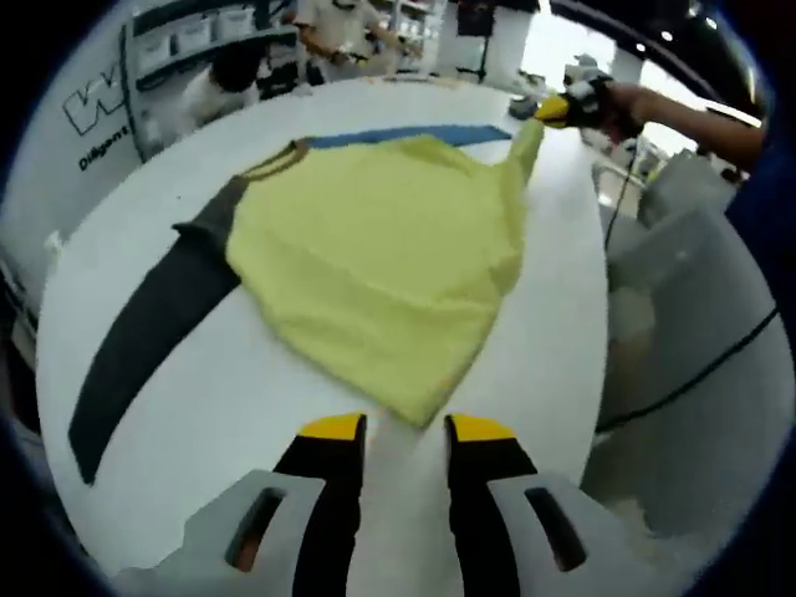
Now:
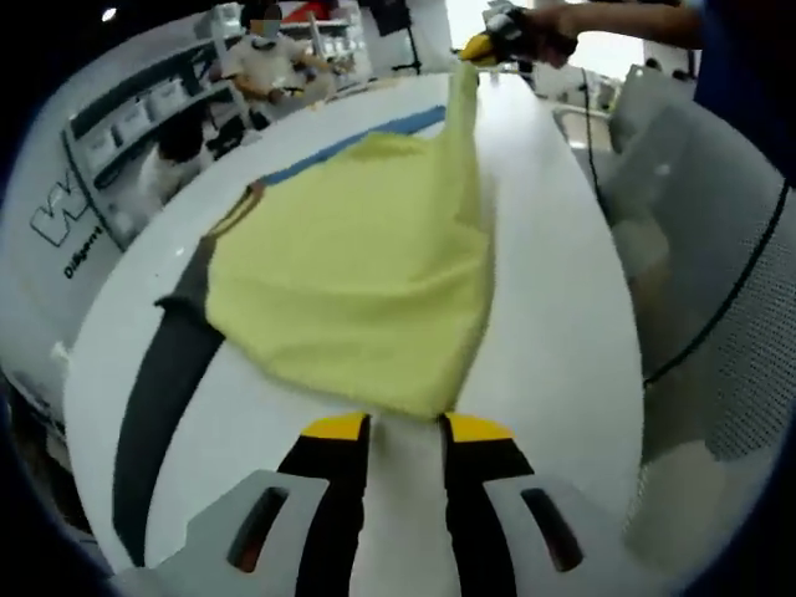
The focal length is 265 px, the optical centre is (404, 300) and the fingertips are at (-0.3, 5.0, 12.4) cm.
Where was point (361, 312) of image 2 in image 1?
[377, 309]
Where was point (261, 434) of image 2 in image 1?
[257, 390]
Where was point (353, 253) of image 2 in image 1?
[385, 245]
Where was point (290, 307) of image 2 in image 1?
[314, 277]
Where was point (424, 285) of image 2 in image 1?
[441, 306]
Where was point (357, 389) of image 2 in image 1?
[358, 380]
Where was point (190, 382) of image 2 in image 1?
[191, 317]
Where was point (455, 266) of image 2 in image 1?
[472, 301]
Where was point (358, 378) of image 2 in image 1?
[361, 370]
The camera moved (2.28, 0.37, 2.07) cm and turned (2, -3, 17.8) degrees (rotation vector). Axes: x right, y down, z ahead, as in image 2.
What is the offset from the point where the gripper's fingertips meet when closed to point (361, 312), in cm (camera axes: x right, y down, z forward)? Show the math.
Match in image 1: (377, 309)
Lens distortion: small
With the camera's turn undone = (377, 309) rotated by (-2, 3, -17.8) degrees = (396, 324)
Shift in x = 396 - 361 = 35 px
Pixels from centre = 396 - 404 = -8 px
Depth = (focal length * move right - pixels from centre * move ahead) / shift = (265 * 2.28 - (-8) * 2.07) / 35 = (604.2 - (-16.56)) / 35 = 620.76 / 35 = 17.7 cm
Right of the camera = (x - centre x) * depth / focal length = (361 - 404) * 17.7 / 265 = -2.9 cm
Down from the camera = (y - centre y) * depth / focal length = (312 - 300) * 17.7 / 265 = 0.8 cm
Offset = (right, down, depth) - fingertips = (-2.9, 0.8, 17.7) - (-0.3, 5.0, 12.4) = (-2.6, -4.2, 5.3) cm
Would the fingertips close on that exact spot? no
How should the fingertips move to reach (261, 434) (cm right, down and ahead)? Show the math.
Match in image 1: (257, 390)
Lens distortion: too large to triangulate
Depth by eye: about 13.6 cm
Right of the camera: about -9.2 cm
Down from the camera: about 8.6 cm
Offset = (right, down, depth) - fingertips = (-9.2, 8.6, 13.6) - (-0.3, 5.0, 12.4) = (-8.9, 3.6, 1.2) cm
Would the fingertips close on that exact spot? no
